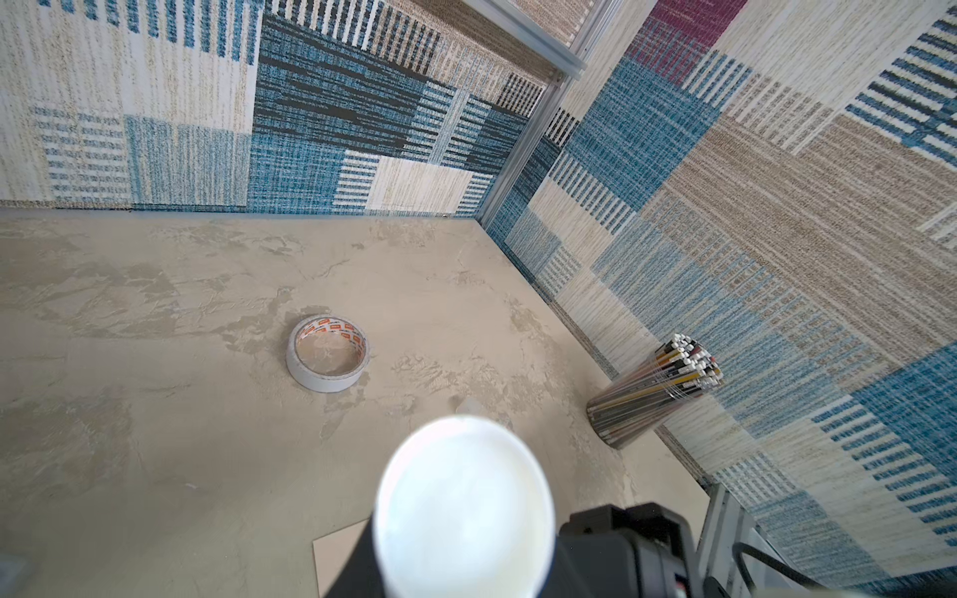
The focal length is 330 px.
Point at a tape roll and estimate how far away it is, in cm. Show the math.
Location: (317, 325)
Opposite edges: (305, 387), (347, 320)
Size in the image = √((347 - 305)² + (387 - 320)²) = 79 px
True size ≈ 9.3 cm
Depth = focal length × true size / size in the image = 330 × 9.3 / 79 = 38.8 cm
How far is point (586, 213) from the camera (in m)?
0.734
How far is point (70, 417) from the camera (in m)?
0.269
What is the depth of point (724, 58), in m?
0.542
